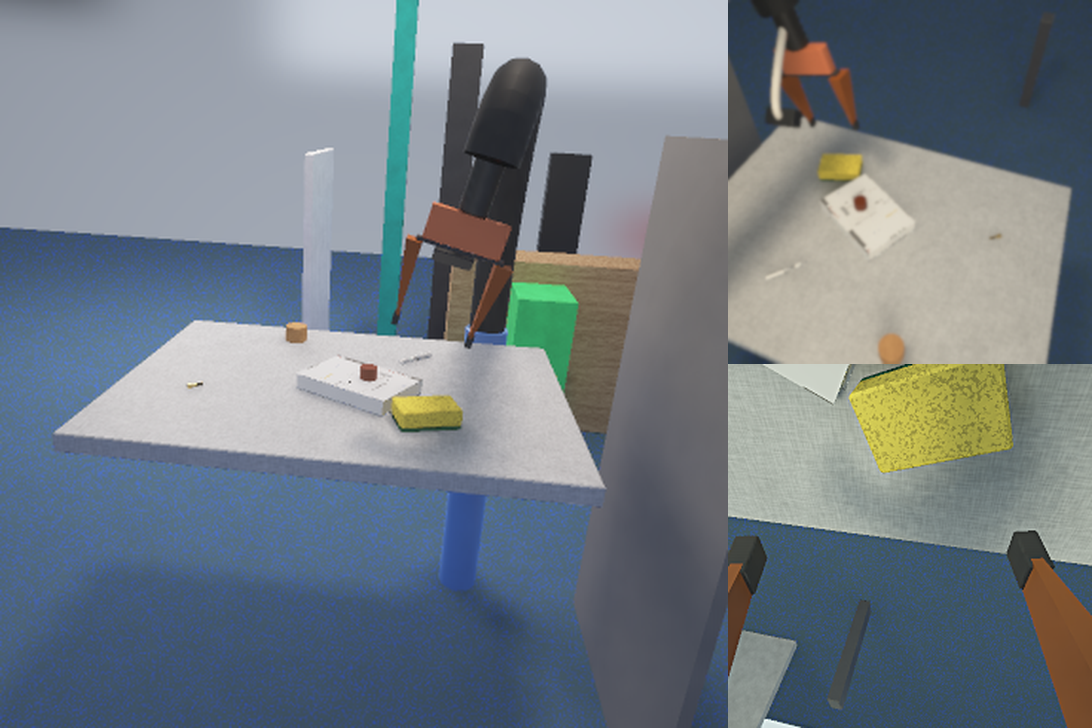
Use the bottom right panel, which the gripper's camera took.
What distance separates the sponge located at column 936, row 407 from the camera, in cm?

19.7 centimetres

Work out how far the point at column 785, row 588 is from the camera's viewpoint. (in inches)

66.8 inches

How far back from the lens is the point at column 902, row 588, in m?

1.504 metres

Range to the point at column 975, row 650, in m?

1.792 metres

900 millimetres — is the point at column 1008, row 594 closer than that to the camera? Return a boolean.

False

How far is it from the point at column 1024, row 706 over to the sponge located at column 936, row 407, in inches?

95.1 inches

